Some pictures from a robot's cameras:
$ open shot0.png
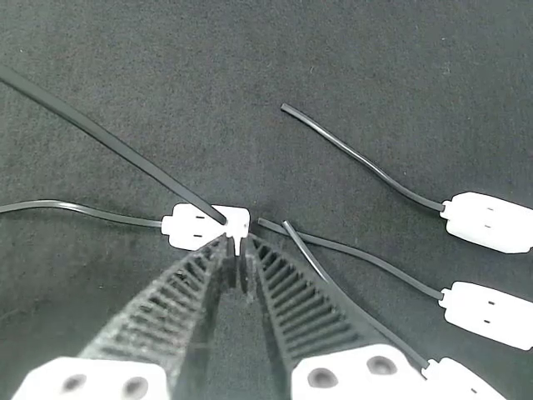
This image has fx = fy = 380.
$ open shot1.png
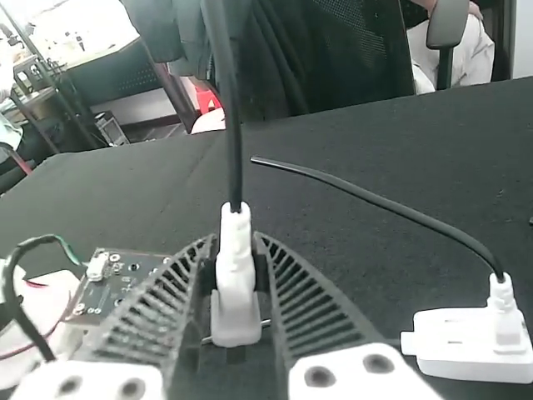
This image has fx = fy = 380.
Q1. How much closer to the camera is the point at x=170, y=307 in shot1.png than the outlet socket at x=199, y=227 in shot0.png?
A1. 5.6 in.

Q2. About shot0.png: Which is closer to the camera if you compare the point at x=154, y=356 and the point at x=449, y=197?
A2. The point at x=154, y=356.

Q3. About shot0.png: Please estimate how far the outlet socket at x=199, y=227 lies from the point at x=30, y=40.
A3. About 7.6 in.

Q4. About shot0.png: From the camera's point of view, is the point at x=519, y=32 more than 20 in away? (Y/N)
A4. N.

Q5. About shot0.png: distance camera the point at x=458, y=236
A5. About 10.2 in.

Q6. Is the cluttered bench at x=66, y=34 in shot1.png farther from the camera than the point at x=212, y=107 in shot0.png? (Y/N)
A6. Y.

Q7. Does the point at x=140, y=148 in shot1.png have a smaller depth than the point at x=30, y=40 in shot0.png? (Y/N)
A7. N.

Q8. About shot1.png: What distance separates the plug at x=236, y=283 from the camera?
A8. About 4.6 in.

